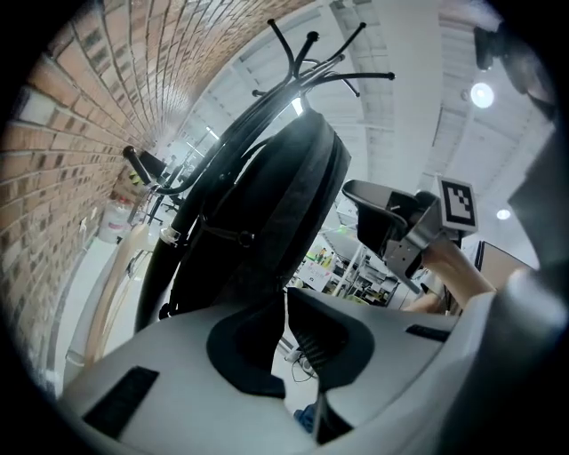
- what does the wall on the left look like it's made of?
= bricks with mortar
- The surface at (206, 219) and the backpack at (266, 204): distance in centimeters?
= 8.6
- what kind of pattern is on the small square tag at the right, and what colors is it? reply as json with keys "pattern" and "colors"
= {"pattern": "blocky square marker", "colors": ["black", "white"]}
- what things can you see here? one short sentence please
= there's a black bag hanging on a coat rack, a wall on the left, gripper jaws in front, another gripper-like device with a square tag, and ceiling lights.
